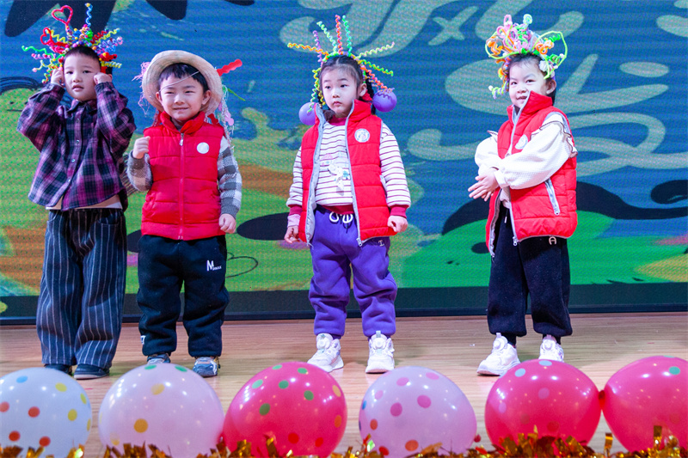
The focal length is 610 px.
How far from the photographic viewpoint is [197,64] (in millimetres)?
2311

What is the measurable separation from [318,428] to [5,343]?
2.45 metres

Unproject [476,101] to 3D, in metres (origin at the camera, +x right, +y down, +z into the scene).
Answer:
(0.76, -0.74, 3.55)

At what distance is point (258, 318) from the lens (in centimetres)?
352

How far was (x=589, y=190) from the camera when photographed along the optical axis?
3541 millimetres

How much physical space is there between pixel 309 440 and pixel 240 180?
1329 mm

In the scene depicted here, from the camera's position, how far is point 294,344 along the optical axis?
2859 millimetres

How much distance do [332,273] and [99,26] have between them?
7.45 ft

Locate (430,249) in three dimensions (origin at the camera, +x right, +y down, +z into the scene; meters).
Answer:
(0.50, 0.12, 3.57)

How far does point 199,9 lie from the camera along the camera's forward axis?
11.6 feet

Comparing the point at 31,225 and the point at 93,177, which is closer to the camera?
the point at 93,177

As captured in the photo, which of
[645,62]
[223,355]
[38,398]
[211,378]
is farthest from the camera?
[645,62]

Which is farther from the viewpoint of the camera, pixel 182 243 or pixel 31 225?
pixel 31 225

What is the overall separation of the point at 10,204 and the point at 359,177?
2346 mm

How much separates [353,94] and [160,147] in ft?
2.49

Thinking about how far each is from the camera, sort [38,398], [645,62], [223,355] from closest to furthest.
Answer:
[38,398]
[223,355]
[645,62]

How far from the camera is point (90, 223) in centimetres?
227

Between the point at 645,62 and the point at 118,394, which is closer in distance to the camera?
the point at 118,394

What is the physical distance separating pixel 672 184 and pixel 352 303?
198 centimetres

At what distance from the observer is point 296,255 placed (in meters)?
3.59

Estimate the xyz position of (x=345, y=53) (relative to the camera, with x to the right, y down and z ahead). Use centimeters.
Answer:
(1, -70, 243)

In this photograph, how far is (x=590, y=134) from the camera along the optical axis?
3.55 m

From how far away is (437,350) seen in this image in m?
2.64
